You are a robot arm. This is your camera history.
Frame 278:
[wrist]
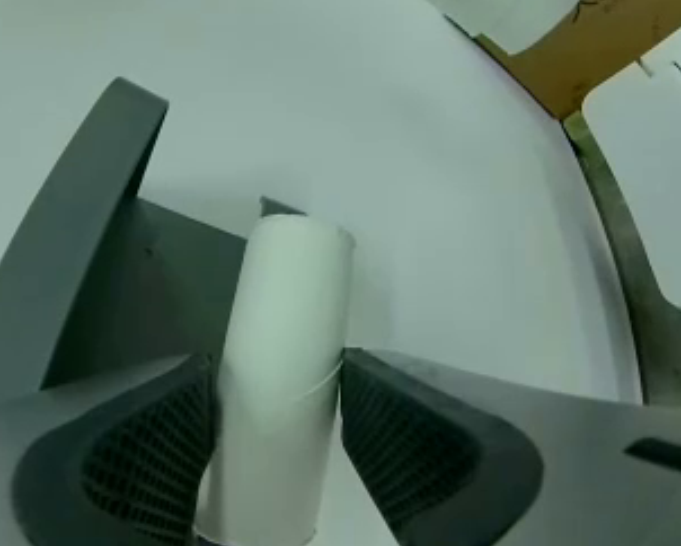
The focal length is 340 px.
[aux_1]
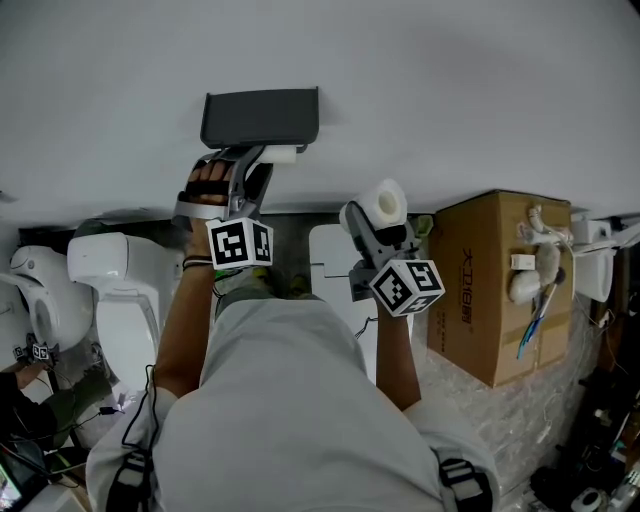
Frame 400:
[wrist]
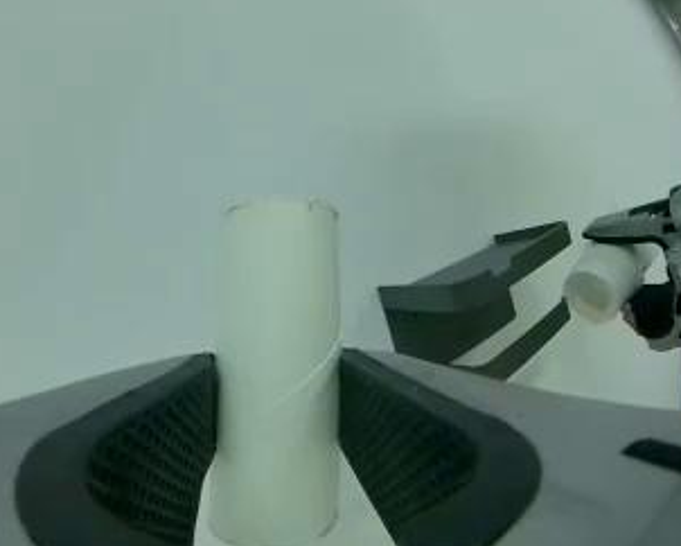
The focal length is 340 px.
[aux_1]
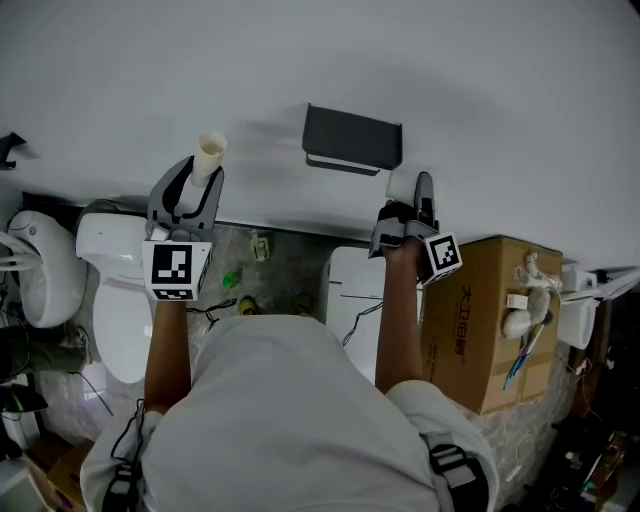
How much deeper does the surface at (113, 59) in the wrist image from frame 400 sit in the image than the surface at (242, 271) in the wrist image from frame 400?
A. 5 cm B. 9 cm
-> B. 9 cm
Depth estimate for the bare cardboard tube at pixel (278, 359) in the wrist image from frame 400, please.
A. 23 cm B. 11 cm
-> B. 11 cm
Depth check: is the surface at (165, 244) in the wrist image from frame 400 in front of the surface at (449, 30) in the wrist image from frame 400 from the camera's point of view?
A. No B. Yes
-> B. Yes
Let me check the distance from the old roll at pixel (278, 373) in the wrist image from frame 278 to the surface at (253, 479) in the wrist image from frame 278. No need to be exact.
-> 3 cm
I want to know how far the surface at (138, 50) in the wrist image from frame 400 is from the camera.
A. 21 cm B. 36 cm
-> A. 21 cm
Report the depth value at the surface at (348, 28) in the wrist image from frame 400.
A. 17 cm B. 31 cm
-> B. 31 cm
